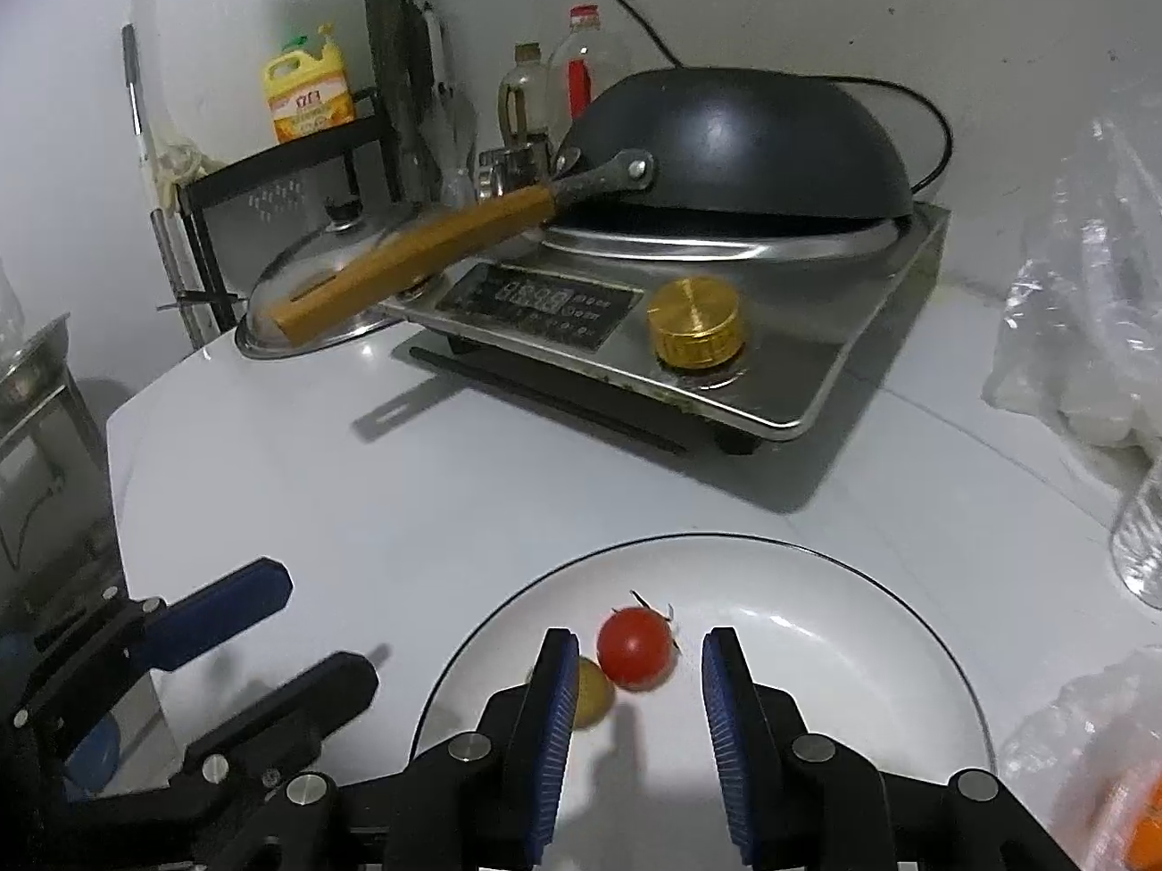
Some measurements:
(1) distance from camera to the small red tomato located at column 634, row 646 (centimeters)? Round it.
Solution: I'd estimate 17 centimeters.
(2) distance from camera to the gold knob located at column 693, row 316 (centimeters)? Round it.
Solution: I'd estimate 21 centimeters.
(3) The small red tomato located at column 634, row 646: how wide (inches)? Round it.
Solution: It's about 1 inch across.
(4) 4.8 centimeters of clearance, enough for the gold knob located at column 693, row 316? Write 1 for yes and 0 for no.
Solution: 1
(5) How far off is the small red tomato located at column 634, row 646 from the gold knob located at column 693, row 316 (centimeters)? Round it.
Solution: About 13 centimeters, straight-line.
